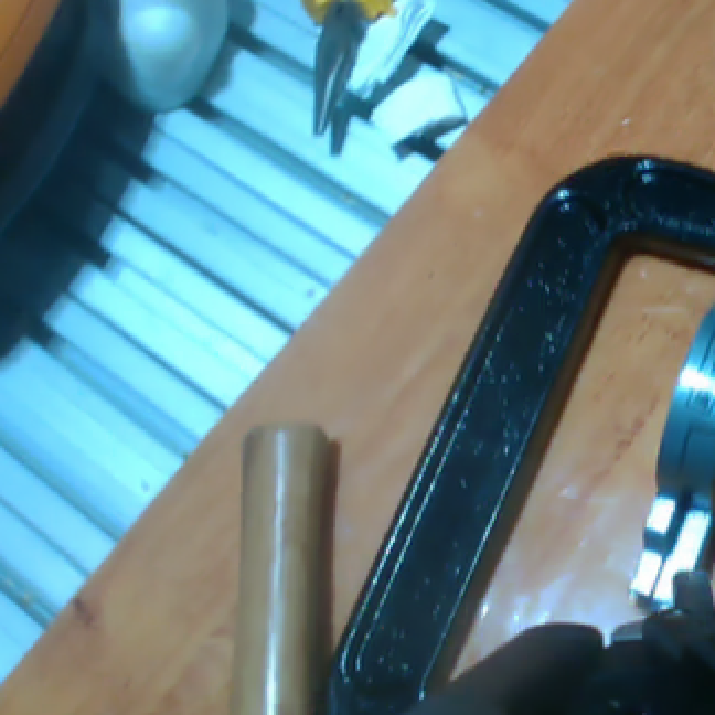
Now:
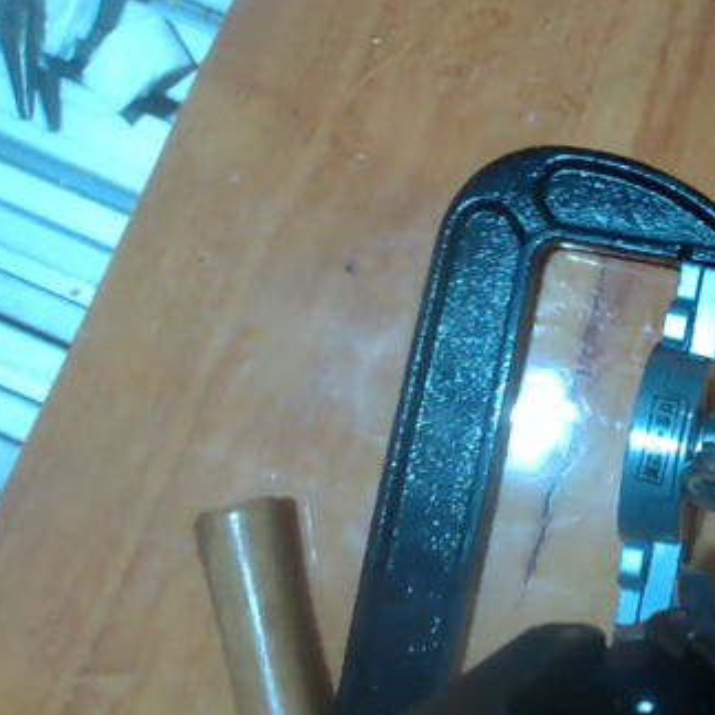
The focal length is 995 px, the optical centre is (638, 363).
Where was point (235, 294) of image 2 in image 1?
[452, 310]
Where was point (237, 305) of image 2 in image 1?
[451, 319]
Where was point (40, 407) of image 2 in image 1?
[252, 381]
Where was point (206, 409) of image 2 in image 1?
[399, 406]
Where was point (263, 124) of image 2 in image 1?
[512, 174]
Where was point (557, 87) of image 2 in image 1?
out of view
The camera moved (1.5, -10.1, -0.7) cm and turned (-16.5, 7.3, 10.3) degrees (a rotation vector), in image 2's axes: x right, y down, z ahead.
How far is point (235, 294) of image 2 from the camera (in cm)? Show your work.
In image 1: (452, 310)
Lens distortion: small
Without the rotation = (452, 310) rotated by (16.5, -7.3, -10.3) degrees = (268, 54)
Shift in y = 54 - 294 = -240 px
Pixels from centre = 54 - 363 = -309 px
Depth = (focal length * move down - pixels from centre * move ahead) / shift = (995 * (-10.1) - (-309) * (-0.7)) / (-240) = (-10049.5 - 216.3) / (-240) = -10265.8 / (-240) = 42.8 cm
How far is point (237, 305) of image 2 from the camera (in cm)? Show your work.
In image 1: (451, 319)
Lens distortion: small
Without the rotation = (451, 319) rotated by (16.5, -7.3, -10.3) degrees = (269, 65)
Shift in y = 65 - 305 = -240 px
Pixels from centre = 65 - 363 = -298 px
Depth = (focal length * move down - pixels from centre * move ahead) / shift = (995 * (-10.1) - (-298) * (-0.7)) / (-240) = (-10049.5 - 208.6) / (-240) = -10258.1 / (-240) = 42.7 cm
